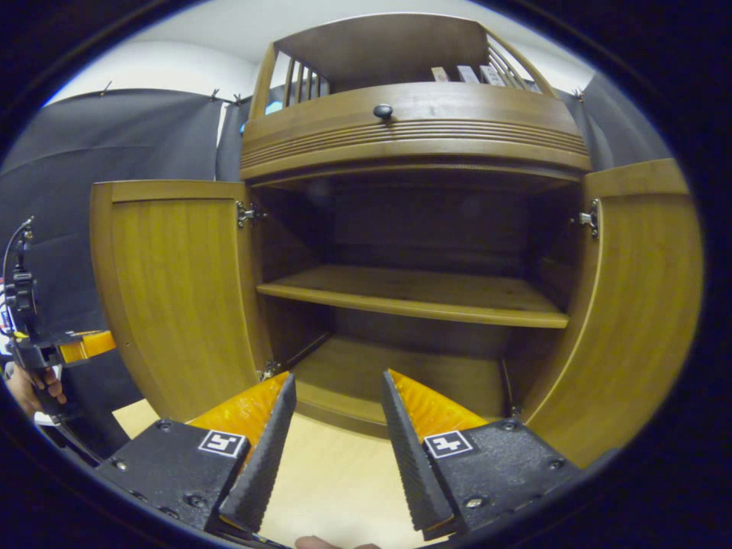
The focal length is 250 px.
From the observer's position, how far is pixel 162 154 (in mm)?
507

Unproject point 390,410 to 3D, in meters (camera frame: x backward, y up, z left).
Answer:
(-0.104, -0.077, -0.014)

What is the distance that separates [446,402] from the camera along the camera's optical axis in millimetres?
93

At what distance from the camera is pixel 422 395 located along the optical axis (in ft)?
0.336

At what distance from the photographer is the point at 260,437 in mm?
62

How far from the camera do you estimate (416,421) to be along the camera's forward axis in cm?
8.1

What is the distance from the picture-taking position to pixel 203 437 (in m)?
0.048

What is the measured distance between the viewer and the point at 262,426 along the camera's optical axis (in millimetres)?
70

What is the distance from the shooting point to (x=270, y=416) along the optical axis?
7.8 cm

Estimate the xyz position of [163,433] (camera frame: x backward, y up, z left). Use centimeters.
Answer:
(-4.1, -5.9, 6.3)

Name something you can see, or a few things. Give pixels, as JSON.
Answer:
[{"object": "dark round knob", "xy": [383, 111]}, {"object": "pale wooden floor", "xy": [336, 488]}, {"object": "shoe cabinet", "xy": [412, 152]}]
